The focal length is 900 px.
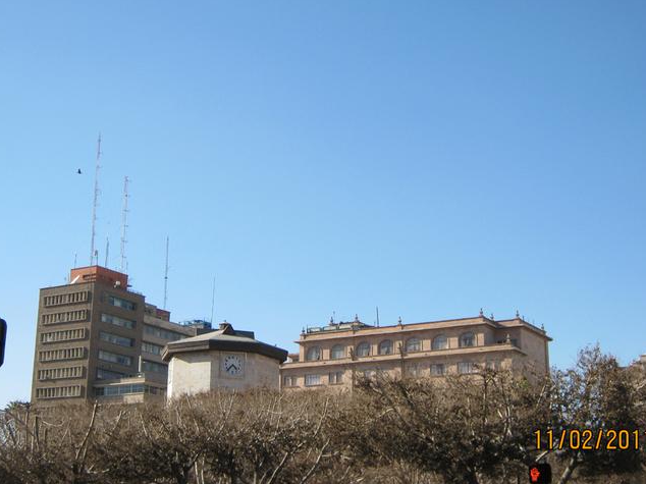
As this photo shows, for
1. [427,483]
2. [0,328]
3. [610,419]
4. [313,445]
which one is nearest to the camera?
[0,328]

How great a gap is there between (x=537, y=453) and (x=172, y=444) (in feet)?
42.4

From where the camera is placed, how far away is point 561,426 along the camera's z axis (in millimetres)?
30093

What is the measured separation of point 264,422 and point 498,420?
30.1ft

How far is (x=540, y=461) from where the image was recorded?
28678mm

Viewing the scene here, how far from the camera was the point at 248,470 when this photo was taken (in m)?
37.0

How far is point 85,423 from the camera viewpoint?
43.2 meters

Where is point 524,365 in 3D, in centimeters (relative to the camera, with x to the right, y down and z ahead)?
(753, 461, 3402)

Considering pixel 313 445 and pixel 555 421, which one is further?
pixel 313 445

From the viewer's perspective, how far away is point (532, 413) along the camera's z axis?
29.8 m

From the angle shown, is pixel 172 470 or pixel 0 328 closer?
pixel 0 328

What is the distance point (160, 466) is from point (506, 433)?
12546 mm

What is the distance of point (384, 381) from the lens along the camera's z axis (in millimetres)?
31979

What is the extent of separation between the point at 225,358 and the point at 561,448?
4204cm

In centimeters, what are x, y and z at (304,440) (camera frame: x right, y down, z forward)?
(-73, 764, 3478)

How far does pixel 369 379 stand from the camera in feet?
105

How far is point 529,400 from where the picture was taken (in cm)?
3074

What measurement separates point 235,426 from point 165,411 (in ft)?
27.1

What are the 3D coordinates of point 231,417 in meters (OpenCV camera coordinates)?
(-3.54, 6.79, 34.97)

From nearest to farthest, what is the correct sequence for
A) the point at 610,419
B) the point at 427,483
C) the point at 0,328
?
the point at 0,328 < the point at 610,419 < the point at 427,483

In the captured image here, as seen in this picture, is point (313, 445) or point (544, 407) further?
point (313, 445)

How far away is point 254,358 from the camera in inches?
2756

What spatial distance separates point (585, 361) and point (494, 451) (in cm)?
448
